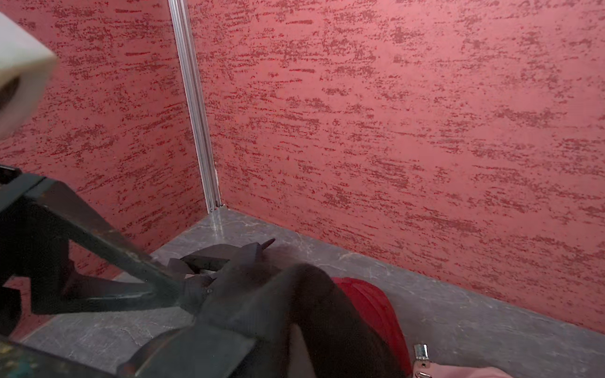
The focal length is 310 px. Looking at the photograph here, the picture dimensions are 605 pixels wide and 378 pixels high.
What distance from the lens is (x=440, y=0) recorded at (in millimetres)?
472

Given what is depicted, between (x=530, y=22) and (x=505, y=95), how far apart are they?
0.304ft

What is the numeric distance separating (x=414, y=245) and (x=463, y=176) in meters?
0.174

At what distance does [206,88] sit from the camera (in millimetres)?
834

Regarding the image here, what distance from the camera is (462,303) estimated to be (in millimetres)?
611

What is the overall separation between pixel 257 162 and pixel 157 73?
33.2cm

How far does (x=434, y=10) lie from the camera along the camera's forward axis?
481mm

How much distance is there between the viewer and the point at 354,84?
1.965 ft

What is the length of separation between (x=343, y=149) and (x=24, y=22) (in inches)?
25.58

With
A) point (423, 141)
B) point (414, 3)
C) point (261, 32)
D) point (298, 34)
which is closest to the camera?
point (414, 3)

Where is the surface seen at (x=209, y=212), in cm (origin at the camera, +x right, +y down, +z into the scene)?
(-30.5, 6.8, 99.8)

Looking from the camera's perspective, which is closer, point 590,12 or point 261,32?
point 590,12

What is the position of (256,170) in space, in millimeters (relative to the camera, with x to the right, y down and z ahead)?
(-129, -50, 850)

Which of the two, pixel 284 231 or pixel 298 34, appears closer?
pixel 298 34

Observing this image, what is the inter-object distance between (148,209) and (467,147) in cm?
75.3

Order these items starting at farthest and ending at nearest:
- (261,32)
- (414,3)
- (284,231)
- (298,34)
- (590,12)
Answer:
(284,231), (261,32), (298,34), (414,3), (590,12)

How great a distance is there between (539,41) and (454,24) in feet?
0.354

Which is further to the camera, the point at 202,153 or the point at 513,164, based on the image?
the point at 202,153

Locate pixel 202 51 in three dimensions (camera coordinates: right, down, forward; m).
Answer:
(-0.266, -0.340, 0.790)

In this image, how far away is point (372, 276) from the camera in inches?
26.78

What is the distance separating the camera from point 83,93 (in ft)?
2.062

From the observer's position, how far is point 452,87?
20.18 inches

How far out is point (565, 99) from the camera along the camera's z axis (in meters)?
0.448
